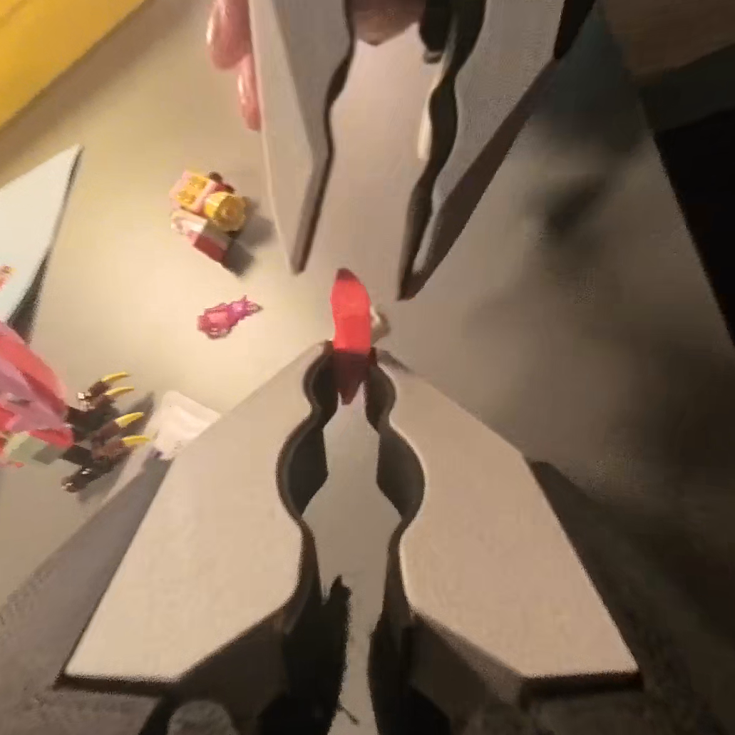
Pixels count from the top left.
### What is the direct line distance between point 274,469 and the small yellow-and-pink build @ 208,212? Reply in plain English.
The vector from point 274,469 to the small yellow-and-pink build @ 208,212 has a length of 19.1 centimeters.

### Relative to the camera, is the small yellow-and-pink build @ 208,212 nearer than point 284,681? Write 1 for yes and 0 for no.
0

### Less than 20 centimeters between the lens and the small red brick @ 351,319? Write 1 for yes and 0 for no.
1

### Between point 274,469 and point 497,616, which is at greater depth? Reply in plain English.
Of point 274,469 and point 497,616, the camera is farther from point 274,469.

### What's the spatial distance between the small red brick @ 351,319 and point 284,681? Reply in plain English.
The distance separating the small red brick @ 351,319 and point 284,681 is roughly 7.3 centimeters.

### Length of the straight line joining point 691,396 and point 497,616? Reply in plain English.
The distance separating point 691,396 and point 497,616 is roughly 10.1 centimeters.

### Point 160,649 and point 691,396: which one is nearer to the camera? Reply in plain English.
Comparing point 160,649 with point 691,396, the nearer to the camera is point 160,649.

